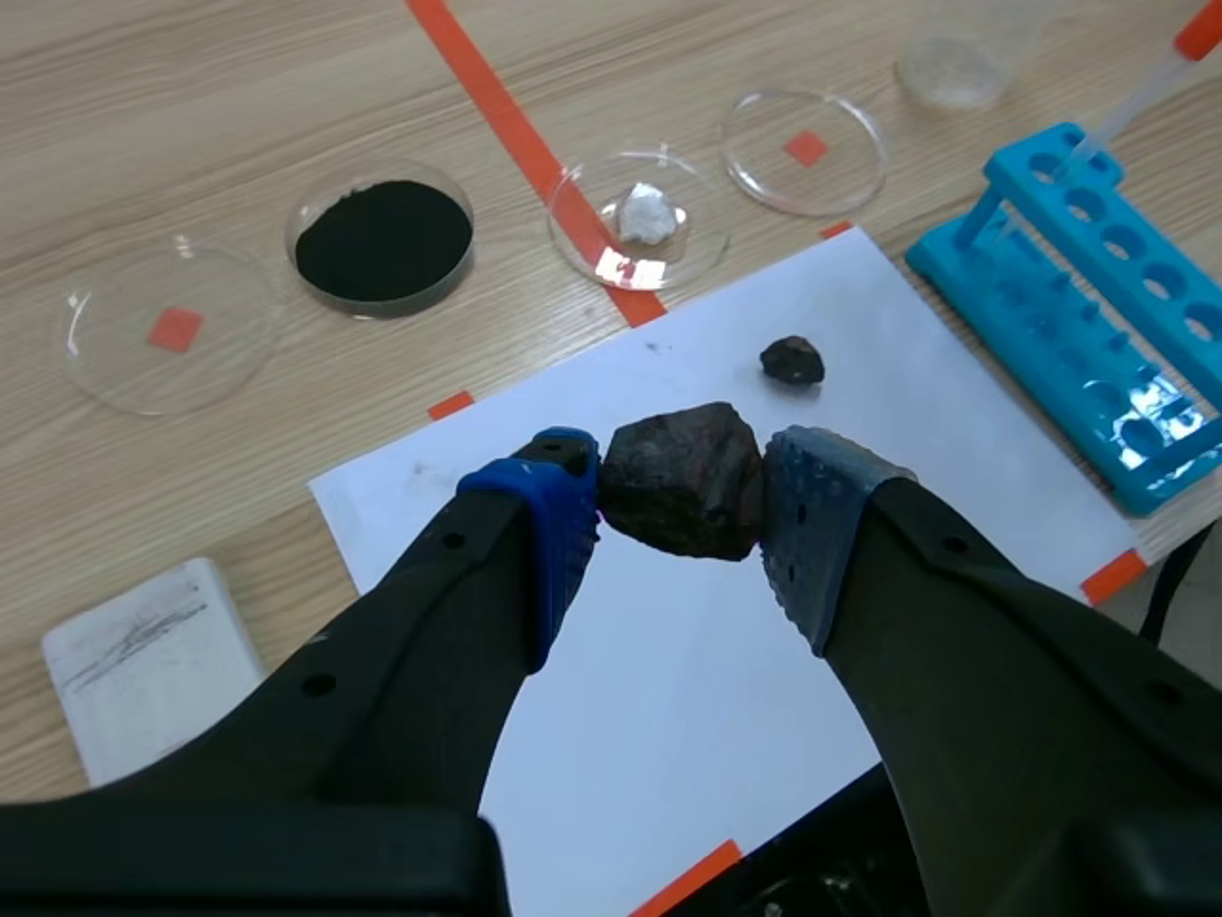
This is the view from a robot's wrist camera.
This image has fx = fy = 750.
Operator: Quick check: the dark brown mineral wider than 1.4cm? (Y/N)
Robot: Y.
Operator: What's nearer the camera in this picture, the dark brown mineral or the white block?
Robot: The dark brown mineral.
